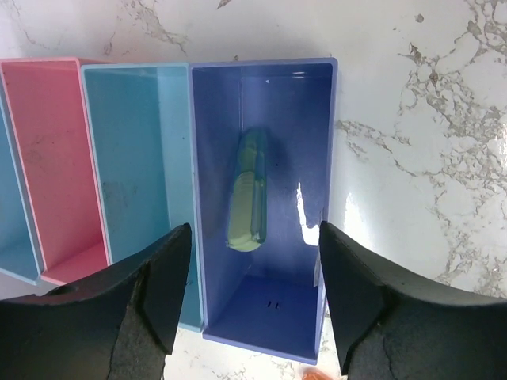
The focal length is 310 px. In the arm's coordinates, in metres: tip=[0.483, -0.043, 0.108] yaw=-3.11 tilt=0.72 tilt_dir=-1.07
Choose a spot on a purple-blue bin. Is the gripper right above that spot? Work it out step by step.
Purple-blue bin: pixel (264, 294)
Spot straight below the gripper: (301, 187)
Gap right in the image ≈ -0.021 m
Gap up in the image ≈ -0.081 m
Image right, in the arm's axes = (cos(yaw), sin(yaw)) = (cos(-3.11), sin(-3.11)) = (-1.000, -0.032)
Image up, in the arm's axes = (-sin(yaw), cos(yaw)) = (0.032, -1.000)
Move = gap right × image right + gap up × image up = -0.021 × (-1.000, -0.032) + (-0.081) × (0.032, -1.000) = (0.018, 0.082) m
Target = tip + move = (0.483, -0.043) + (0.018, 0.082) = (0.501, 0.039) m
Distance to move = √(0.018² + 0.082²) = 0.084 m
Lined up (within 0.02 m)? 0.084 ≥ 0.02, so no
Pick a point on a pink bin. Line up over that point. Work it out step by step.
Pink bin: pixel (43, 87)
Spot straight below the gripper: (301, 187)
Gap right in the image ≈ -0.186 m
Gap up in the image ≈ 0.074 m
Image right, in the arm's axes = (cos(yaw), sin(yaw)) = (cos(-3.11), sin(-3.11)) = (-1.000, -0.032)
Image up, in the arm's axes = (-sin(yaw), cos(yaw)) = (0.032, -1.000)
Move = gap right × image right + gap up × image up = -0.186 × (-1.000, -0.032) + 0.074 × (0.032, -1.000) = (0.188, -0.068) m
Target = tip + move = (0.483, -0.043) + (0.188, -0.068) = (0.671, -0.111) m
Distance to move = √(0.188² + (-0.068)²) = 0.200 m
Lined up already (within 0.02 m)? 0.200 ≥ 0.02, so no
